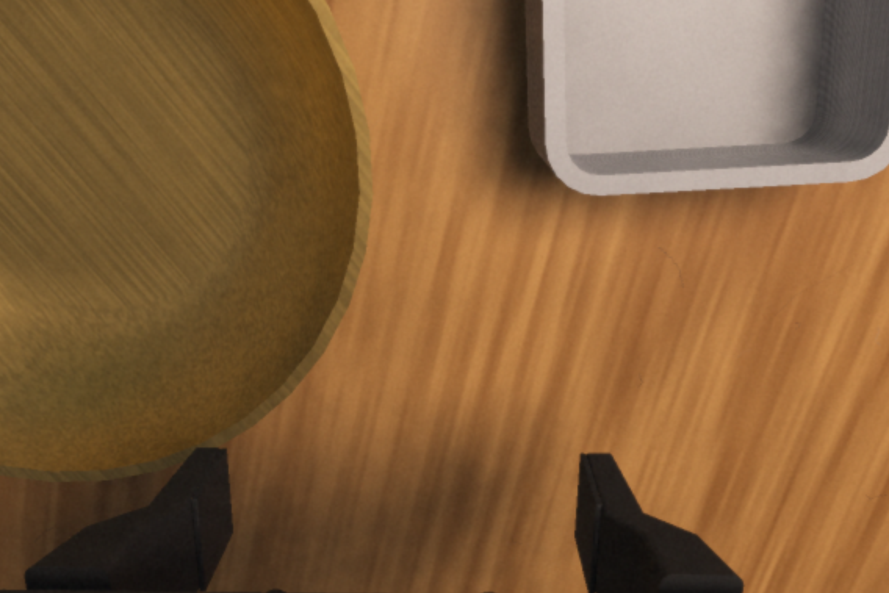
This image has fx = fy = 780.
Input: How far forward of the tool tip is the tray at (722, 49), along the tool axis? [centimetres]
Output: Roughly 5.3 cm ahead of the tips.
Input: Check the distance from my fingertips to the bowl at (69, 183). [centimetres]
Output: 12.2 cm.
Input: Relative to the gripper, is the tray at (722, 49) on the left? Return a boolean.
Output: false
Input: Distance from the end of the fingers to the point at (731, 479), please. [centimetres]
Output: 11.7 cm, roughly.
